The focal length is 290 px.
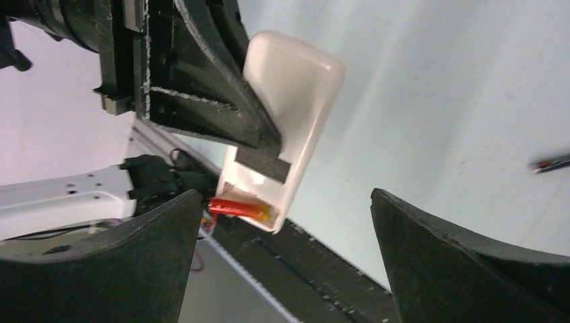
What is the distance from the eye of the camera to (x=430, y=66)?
0.316m

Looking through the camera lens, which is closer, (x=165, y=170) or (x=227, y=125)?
(x=227, y=125)

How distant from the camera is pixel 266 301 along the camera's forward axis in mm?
445

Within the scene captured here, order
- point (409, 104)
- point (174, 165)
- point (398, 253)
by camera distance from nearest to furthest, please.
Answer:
point (398, 253)
point (409, 104)
point (174, 165)

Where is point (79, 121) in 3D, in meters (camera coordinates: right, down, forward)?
(-0.451, -0.090, 0.622)

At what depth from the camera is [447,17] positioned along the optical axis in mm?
307

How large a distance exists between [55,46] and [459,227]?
70.3 cm

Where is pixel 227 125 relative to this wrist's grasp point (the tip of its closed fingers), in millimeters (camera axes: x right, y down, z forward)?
(-35, -39, 21)

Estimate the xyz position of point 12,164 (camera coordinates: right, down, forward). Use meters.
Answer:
(-0.547, 0.004, 0.570)

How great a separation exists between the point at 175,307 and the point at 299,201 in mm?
308

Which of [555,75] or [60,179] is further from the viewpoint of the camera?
[60,179]

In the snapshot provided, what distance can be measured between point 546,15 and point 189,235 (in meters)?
0.350

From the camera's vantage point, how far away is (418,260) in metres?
0.097

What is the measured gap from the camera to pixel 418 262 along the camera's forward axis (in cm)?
9.7

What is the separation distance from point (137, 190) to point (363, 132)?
0.313m

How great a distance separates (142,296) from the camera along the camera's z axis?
88 millimetres

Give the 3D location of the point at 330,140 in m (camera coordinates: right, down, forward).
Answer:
(0.058, -0.029, 0.388)

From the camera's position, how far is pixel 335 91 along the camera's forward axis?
0.148 m

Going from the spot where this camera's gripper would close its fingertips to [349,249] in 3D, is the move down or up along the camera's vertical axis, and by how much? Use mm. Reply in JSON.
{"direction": "down", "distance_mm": 95}

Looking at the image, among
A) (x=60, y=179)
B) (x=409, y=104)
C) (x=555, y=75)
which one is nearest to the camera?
(x=555, y=75)

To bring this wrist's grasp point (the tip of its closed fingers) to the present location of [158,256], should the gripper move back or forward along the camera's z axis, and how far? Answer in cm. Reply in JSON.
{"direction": "back", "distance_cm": 5.1}

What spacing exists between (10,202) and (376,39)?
460 millimetres

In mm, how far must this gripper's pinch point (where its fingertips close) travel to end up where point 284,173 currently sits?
32

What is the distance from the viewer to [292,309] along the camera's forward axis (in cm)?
41.4

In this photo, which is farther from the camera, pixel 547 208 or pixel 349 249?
pixel 349 249

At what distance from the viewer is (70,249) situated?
0.073 metres

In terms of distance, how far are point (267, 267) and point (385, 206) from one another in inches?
13.93
